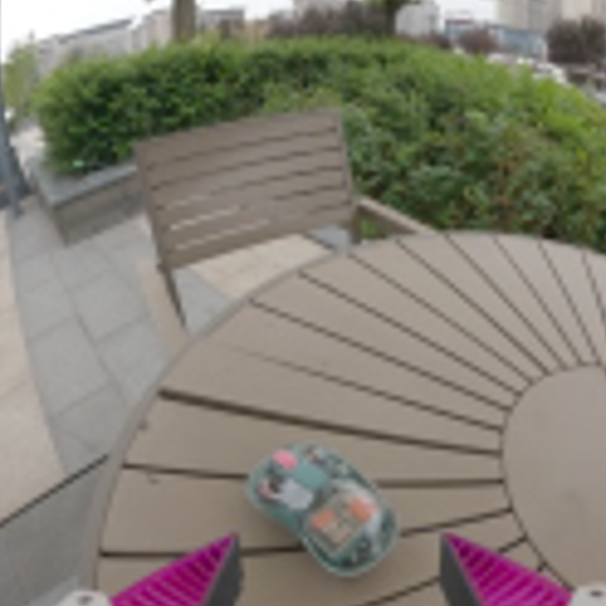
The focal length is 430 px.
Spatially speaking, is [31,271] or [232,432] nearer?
[232,432]

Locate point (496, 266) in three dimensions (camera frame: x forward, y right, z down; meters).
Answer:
(0.494, 0.236, -0.053)

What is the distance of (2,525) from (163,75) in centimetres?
292.5

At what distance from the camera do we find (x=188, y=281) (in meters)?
2.07

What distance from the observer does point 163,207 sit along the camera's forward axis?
0.86m

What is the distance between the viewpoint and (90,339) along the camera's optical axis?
172.1 centimetres

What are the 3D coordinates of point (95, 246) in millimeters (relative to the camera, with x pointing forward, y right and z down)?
(2522, -1337, -410)

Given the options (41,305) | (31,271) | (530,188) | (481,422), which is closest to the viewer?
(481,422)

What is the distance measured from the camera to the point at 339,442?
0.29m

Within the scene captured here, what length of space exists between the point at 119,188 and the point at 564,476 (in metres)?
2.94

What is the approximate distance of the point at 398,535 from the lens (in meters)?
0.21

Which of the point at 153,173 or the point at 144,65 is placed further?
the point at 144,65

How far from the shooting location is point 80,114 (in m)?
2.48

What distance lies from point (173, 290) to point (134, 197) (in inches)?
85.33

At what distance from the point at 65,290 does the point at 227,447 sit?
220.8cm

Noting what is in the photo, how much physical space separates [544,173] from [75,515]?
222.6 cm

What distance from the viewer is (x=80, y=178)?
2.74m

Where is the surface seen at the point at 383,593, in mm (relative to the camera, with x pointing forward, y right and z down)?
(192, 42, 158)

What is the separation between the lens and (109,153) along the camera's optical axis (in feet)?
9.10

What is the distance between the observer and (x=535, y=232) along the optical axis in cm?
166.7

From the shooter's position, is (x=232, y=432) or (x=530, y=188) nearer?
(x=232, y=432)

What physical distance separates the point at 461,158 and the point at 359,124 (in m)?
0.59

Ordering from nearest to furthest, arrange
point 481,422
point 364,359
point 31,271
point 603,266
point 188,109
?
point 481,422 < point 364,359 < point 603,266 < point 31,271 < point 188,109
